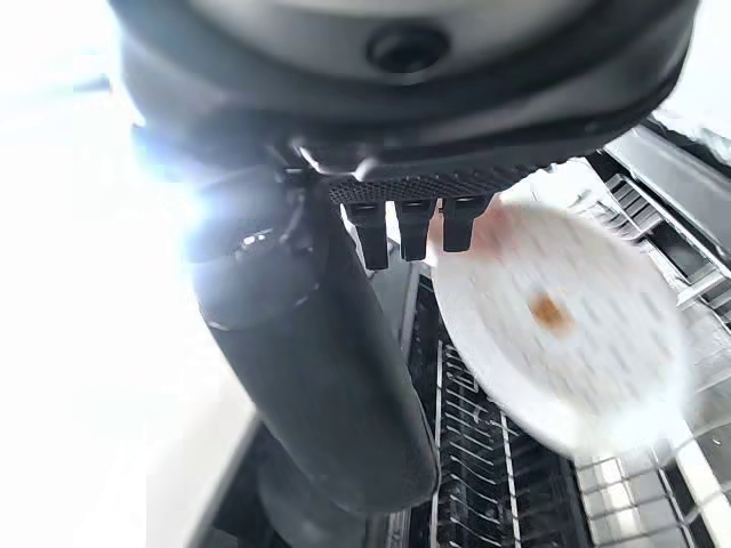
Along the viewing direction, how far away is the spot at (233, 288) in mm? 61
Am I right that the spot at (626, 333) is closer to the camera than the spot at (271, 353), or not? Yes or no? No.
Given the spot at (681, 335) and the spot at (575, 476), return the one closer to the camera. spot at (681, 335)
